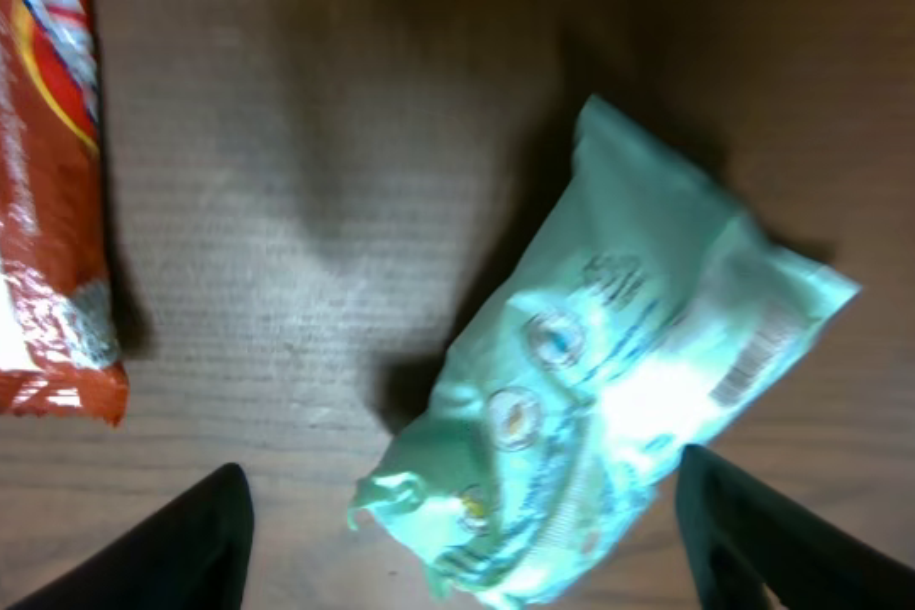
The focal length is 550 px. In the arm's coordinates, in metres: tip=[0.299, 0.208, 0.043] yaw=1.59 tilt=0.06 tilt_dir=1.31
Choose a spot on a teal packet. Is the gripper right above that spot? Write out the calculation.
Teal packet: pixel (653, 316)
Where the gripper would land: (444, 437)
Gap right in the picture ≈ 0.039 m
Gap up in the picture ≈ 0.025 m
Picture right, in the arm's axes = (cos(yaw), sin(yaw)) = (cos(1.59), sin(1.59)) = (-0.019, 1.000)
Picture up, in the arm's axes = (-sin(yaw), cos(yaw)) = (-1.000, -0.019)
Move = gap right · picture right + gap up · picture up = 0.039 · (-0.019, 1.000) + 0.025 · (-1.000, -0.019) = (-0.026, 0.039) m
Target = tip + move = (0.299, 0.208) + (-0.026, 0.039) = (0.273, 0.247) m
Length of the move = √((-0.026)² + 0.039²) = 0.047 m
Lined up (within 0.02 m)? 0.047 ≥ 0.02, so no
